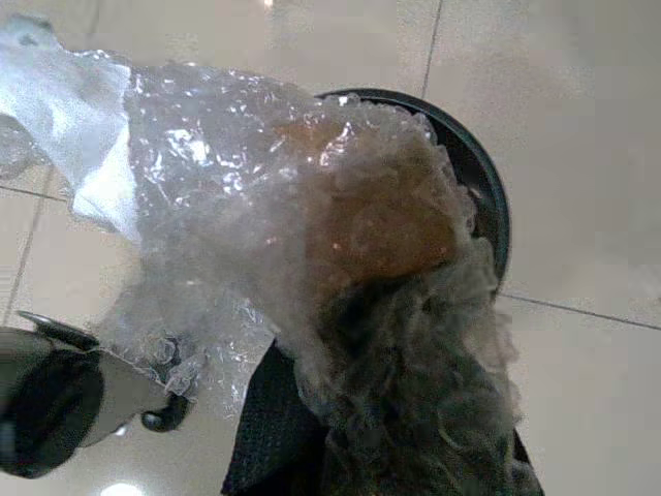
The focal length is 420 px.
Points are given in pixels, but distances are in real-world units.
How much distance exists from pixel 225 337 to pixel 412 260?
6.8 cm

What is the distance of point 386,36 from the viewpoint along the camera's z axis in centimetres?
64.8

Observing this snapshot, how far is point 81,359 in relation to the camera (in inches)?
12.35

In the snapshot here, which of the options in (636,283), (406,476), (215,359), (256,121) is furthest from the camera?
(636,283)

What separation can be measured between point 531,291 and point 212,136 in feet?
1.923

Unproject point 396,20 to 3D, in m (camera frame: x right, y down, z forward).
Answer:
(0.103, -0.349, 0.650)

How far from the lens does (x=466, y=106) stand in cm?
62.2

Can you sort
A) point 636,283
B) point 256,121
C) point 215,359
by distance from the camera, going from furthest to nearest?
1. point 636,283
2. point 215,359
3. point 256,121

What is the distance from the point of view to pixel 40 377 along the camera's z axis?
10.93 inches

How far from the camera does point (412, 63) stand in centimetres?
63.9

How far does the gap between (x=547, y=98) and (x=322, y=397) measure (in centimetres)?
67.8

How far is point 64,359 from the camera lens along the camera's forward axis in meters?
0.300

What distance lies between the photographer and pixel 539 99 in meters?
0.613

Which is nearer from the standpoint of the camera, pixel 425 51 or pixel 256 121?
pixel 256 121

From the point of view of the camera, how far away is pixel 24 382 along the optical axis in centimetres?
26.7

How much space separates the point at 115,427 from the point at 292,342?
38.0 centimetres

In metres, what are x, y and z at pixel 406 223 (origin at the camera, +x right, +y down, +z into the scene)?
(0.014, -0.004, 0.074)

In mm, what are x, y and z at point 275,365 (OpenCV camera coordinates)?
(-9, 20, 69)

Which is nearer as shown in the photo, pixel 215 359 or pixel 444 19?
pixel 215 359

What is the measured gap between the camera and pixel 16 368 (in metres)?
0.266

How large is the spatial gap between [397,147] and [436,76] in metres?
0.619

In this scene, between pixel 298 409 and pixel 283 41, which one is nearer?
pixel 298 409

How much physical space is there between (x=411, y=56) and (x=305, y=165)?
63.9cm
